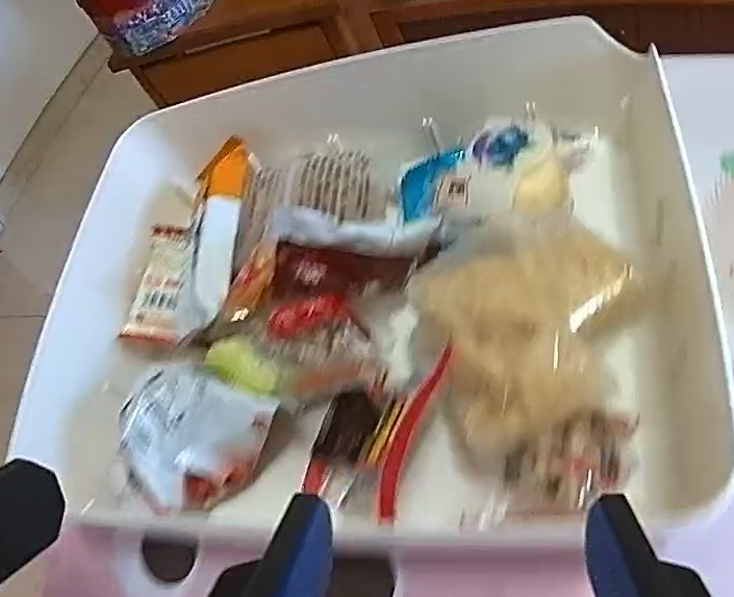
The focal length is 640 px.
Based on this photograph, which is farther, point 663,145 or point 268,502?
point 268,502

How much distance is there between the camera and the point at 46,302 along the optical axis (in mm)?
1598

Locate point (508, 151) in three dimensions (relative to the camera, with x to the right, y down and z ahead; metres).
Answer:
(0.069, -0.074, 0.308)

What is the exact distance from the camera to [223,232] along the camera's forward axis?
34.5 centimetres

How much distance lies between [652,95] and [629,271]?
86 mm

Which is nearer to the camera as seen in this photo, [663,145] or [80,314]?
[663,145]

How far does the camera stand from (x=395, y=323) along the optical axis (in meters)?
0.308

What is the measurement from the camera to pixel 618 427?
0.244 metres

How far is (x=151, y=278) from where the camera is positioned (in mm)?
370

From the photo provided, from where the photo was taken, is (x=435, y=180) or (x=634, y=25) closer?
(x=435, y=180)

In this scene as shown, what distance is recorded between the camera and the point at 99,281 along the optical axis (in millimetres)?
347

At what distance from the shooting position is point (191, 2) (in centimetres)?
101.9

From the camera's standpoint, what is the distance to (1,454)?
1.381 metres

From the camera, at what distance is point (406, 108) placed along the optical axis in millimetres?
350

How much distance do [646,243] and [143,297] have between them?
0.282m

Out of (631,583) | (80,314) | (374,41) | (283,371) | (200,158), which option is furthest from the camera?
(374,41)

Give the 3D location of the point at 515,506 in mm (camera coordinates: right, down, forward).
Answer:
(57, 81, 234)

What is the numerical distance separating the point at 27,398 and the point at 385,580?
0.198m

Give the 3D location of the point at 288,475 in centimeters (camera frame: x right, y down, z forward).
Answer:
(-4.0, 8.7, 30.7)

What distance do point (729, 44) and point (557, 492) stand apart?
1030mm

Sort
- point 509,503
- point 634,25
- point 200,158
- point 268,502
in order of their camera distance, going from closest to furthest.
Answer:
point 509,503 < point 268,502 < point 200,158 < point 634,25

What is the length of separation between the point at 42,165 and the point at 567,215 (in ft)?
7.216
